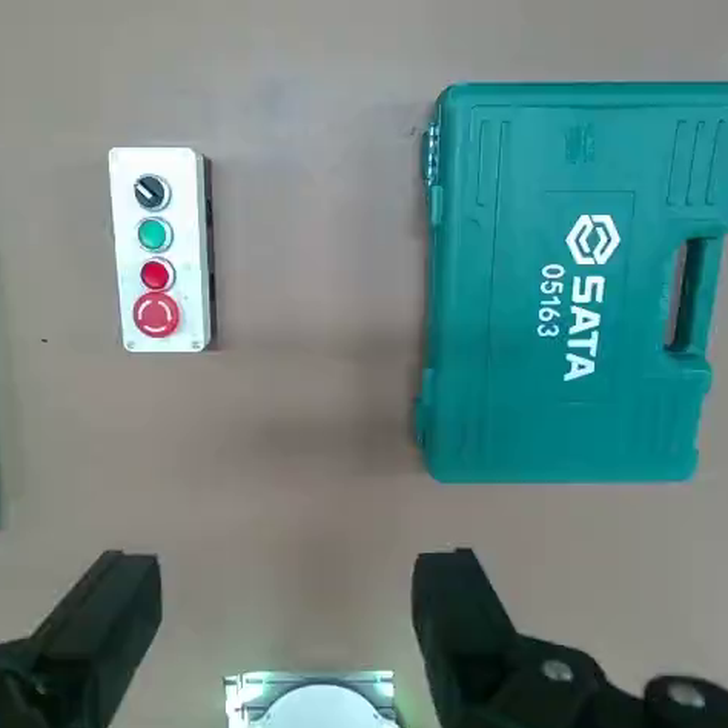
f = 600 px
From the camera's own point of view, is the red button seen at <155, 311> toward its right or left? left
Laying a cloth over one half of the frame, left or right, which half leaves the green button seen at <155, 234> uncovered? right
Which way must the camera pan, right or left, for the green button seen at <155, 234> to arrive at the middle of the frame? left
